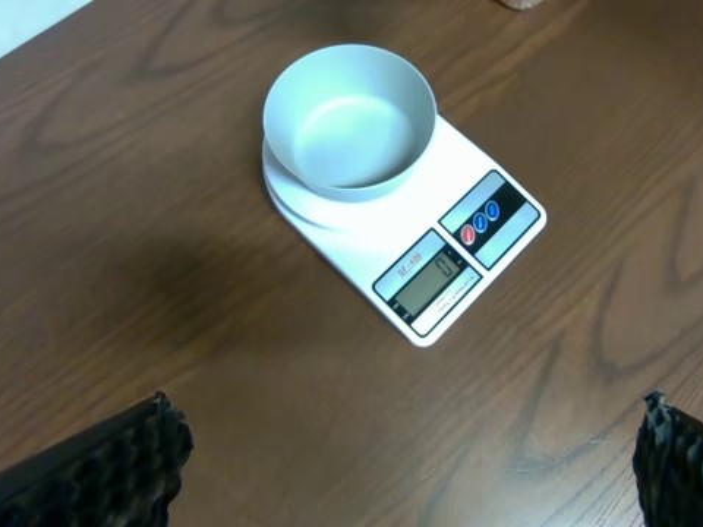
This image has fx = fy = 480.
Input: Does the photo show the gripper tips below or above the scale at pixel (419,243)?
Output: below
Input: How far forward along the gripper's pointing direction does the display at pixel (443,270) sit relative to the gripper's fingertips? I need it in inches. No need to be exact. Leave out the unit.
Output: 10
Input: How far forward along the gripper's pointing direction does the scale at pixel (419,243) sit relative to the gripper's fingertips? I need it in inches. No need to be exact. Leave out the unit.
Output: 10
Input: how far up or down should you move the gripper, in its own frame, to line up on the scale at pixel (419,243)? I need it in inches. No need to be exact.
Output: 3 down
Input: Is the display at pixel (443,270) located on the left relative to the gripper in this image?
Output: no
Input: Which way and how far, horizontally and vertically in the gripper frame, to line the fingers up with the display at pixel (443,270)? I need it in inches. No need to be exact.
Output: 1 to the right / 4 down
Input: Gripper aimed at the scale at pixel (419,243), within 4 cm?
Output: no
